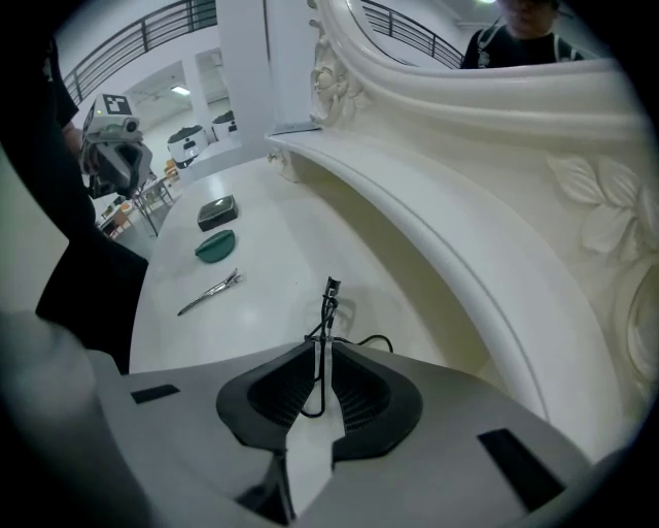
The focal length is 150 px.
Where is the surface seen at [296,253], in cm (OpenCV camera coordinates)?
(-3.8, -1.3, 18.0)

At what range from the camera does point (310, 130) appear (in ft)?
0.84

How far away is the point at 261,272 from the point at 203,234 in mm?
151

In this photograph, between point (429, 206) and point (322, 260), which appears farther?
point (322, 260)

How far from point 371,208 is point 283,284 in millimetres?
168

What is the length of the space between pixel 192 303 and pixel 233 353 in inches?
3.25

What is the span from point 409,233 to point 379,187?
0.04 meters

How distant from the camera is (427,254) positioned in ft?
0.22

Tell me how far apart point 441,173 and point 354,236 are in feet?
0.39

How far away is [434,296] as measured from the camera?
0.14m

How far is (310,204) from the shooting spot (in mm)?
241

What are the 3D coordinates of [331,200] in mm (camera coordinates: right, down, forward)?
(5, -105, 244)

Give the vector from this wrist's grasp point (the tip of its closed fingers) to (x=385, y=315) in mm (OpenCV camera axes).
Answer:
(58, -8, 25)

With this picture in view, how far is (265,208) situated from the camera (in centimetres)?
24.2

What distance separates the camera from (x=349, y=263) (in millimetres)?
167

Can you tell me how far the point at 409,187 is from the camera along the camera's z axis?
0.09 metres

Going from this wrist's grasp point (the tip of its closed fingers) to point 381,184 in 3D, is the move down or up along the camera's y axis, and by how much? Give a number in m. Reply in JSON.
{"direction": "up", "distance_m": 0.106}

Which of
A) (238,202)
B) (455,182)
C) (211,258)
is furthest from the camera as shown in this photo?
(238,202)

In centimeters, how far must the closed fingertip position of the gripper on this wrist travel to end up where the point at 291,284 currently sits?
6.6

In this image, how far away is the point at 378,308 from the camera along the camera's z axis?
0.14m

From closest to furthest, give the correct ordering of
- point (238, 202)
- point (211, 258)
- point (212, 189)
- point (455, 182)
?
point (455, 182)
point (211, 258)
point (238, 202)
point (212, 189)

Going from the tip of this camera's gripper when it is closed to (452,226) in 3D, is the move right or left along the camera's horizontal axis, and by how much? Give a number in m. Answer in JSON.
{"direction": "right", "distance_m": 0.072}

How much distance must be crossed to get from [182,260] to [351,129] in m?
0.36

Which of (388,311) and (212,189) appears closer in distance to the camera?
(388,311)

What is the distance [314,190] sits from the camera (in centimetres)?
27.0

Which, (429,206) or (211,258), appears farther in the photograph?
(211,258)

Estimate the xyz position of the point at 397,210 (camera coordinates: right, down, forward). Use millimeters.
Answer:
(40, -30, 81)
